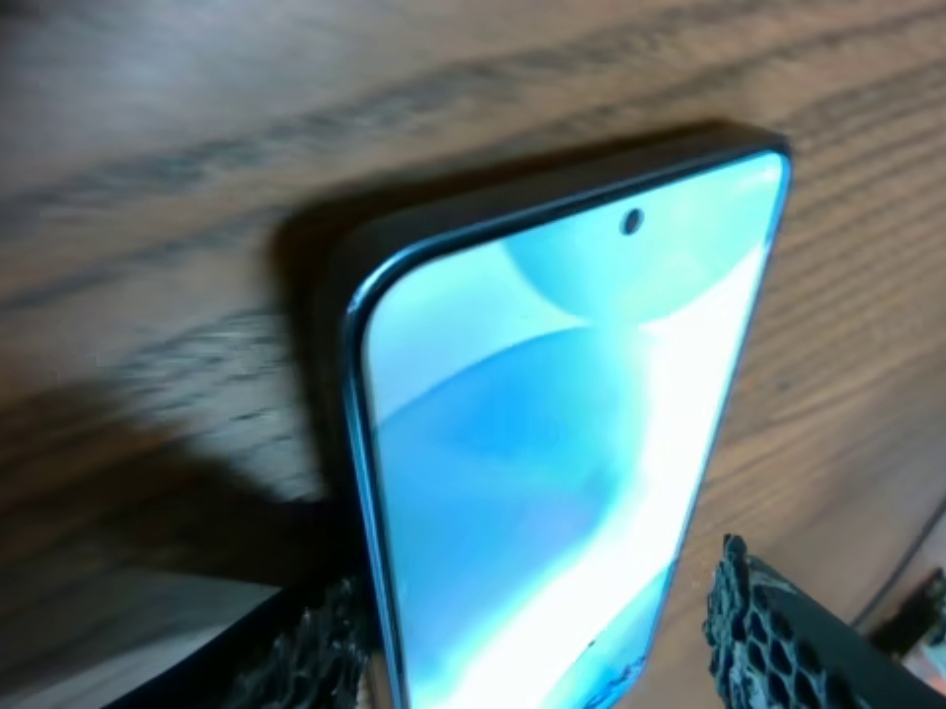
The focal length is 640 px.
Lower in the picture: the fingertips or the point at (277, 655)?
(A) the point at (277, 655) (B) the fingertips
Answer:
A
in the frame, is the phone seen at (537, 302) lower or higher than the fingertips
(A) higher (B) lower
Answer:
A
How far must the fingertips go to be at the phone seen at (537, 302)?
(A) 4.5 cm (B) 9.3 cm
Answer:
A
